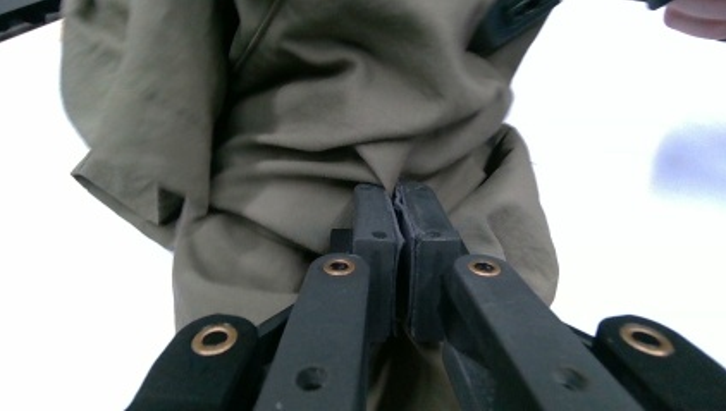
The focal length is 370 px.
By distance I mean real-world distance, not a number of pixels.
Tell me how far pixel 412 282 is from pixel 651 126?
26.9 centimetres

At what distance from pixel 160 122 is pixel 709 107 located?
35.8 centimetres

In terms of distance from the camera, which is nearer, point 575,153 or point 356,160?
point 356,160

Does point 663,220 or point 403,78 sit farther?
point 663,220

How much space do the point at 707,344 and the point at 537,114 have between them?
165mm

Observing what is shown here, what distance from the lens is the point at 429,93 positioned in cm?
9.2

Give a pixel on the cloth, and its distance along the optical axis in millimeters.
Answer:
[343,109], 93 millimeters

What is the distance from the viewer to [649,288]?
0.18 metres

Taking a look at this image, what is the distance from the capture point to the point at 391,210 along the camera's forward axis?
0.09m

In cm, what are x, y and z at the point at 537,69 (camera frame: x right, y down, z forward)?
(14.3, -11.1, 30.3)

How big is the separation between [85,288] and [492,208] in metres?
0.18

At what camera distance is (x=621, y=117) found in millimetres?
265

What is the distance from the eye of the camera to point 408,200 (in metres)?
0.10

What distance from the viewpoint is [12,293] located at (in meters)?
0.17

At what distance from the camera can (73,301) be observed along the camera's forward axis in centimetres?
16.9

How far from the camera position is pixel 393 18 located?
86 millimetres

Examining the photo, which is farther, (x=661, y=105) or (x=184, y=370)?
(x=661, y=105)

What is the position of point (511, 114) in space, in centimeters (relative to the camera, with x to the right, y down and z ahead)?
(10.6, -6.5, 26.4)
